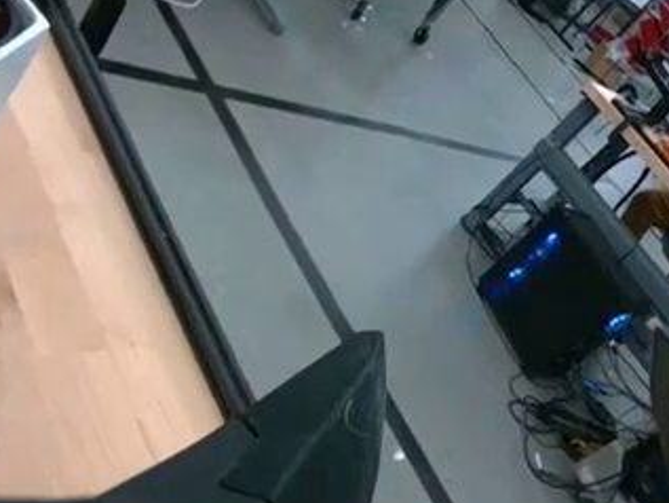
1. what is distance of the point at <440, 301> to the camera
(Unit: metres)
2.45
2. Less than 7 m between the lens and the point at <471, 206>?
yes
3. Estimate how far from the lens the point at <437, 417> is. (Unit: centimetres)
203
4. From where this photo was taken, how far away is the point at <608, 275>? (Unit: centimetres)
224
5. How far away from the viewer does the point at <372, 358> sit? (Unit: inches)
4
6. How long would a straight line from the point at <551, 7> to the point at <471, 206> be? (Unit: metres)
2.31
